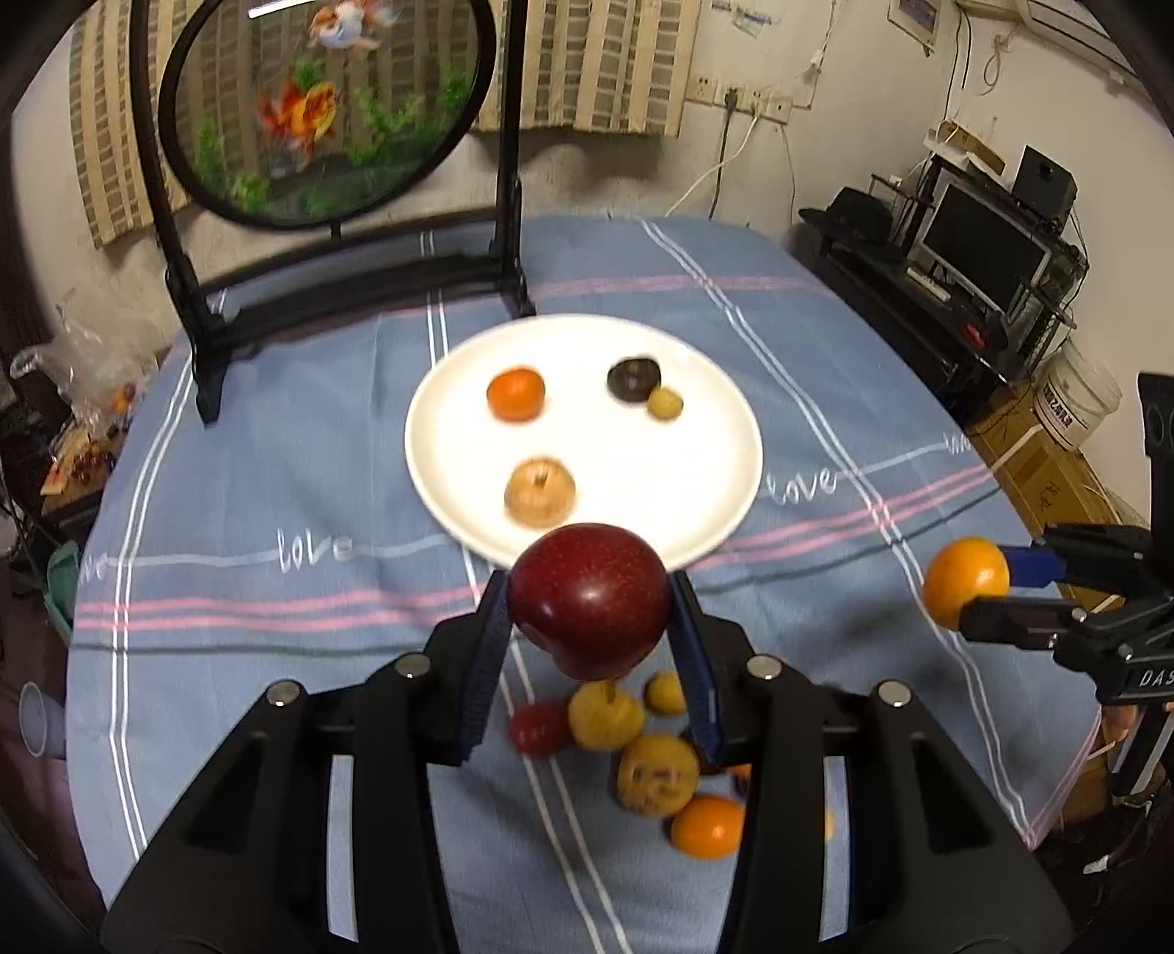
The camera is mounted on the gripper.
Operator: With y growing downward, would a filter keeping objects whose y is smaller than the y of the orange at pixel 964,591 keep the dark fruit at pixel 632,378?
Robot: Yes
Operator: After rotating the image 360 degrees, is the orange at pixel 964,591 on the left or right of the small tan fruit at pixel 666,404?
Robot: Right
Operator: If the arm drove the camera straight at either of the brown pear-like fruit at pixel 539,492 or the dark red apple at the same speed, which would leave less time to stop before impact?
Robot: The dark red apple
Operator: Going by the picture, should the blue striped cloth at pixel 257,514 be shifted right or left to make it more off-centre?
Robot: Left
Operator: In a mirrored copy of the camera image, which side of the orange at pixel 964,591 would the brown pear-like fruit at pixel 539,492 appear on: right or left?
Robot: Right
